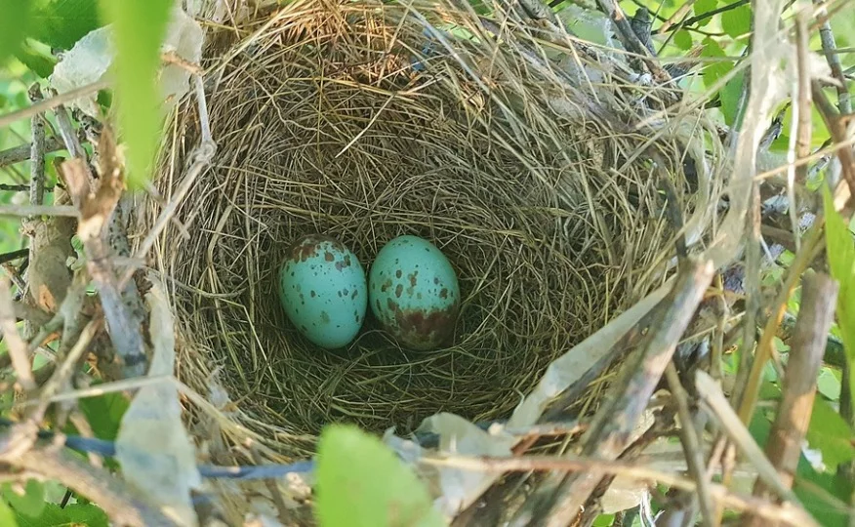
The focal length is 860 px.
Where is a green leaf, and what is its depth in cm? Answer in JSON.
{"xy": [731, 98], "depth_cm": 26.3}
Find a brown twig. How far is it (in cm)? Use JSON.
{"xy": [775, 321], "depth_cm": 19.4}
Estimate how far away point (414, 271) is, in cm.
33.3
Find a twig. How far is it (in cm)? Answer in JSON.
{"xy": [800, 125], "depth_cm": 20.7}
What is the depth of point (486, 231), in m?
0.347
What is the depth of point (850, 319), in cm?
17.7
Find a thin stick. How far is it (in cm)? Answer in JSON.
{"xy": [740, 434], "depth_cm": 17.8}
